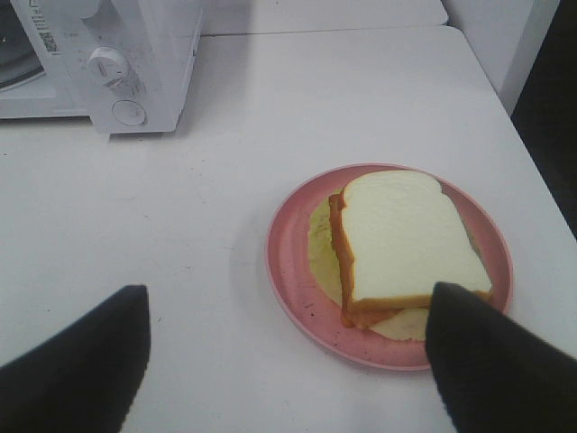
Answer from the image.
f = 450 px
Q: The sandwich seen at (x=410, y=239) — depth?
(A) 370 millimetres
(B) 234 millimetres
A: A
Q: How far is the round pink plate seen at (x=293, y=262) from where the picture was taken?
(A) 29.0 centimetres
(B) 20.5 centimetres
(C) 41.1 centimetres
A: C
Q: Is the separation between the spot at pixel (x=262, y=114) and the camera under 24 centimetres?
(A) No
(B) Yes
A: A
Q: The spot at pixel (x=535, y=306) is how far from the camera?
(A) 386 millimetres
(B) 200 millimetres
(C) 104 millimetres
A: A
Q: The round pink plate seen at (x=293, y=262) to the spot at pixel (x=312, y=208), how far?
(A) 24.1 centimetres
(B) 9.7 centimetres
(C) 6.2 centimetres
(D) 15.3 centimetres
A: C
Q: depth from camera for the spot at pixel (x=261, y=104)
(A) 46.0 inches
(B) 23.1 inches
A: B
